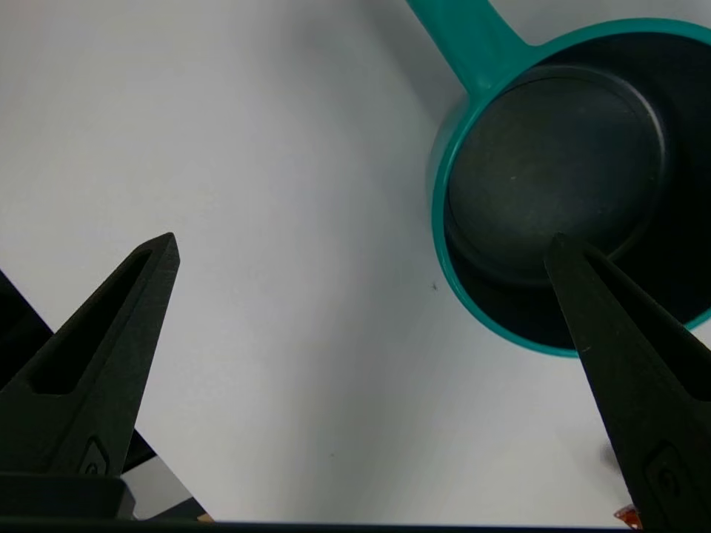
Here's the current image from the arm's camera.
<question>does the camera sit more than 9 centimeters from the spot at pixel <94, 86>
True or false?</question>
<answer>true</answer>
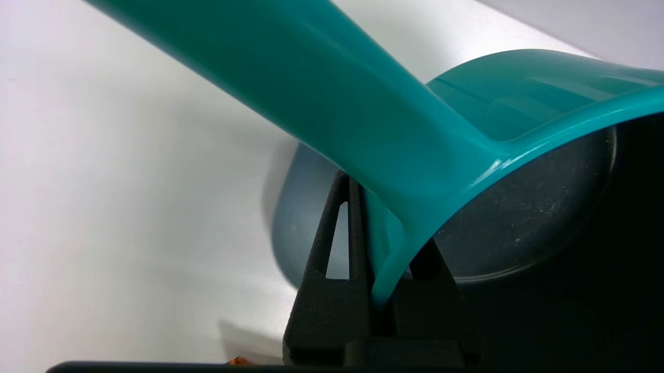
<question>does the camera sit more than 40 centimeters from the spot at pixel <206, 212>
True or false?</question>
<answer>false</answer>
